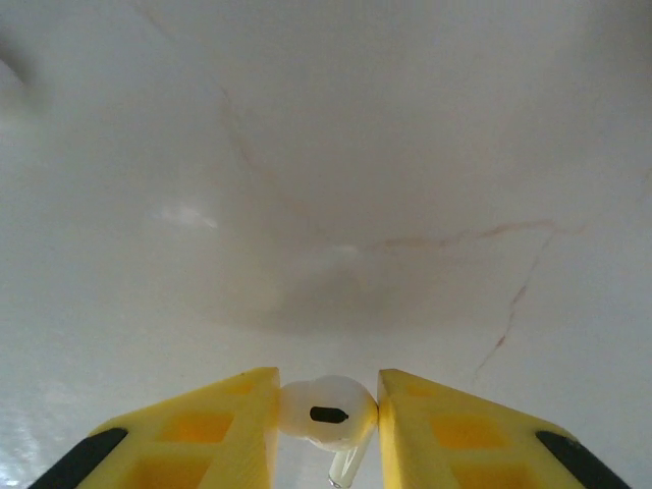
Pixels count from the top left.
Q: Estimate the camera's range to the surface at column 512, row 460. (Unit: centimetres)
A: 5.7 cm.
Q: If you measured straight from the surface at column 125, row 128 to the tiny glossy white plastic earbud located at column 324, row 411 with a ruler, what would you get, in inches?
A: 2.7 in.
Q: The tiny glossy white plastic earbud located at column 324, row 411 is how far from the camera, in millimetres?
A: 84 mm.
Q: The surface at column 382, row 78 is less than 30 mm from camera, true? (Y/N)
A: N.
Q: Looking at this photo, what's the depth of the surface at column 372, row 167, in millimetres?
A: 80 mm.
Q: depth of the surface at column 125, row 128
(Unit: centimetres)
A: 7.6 cm.
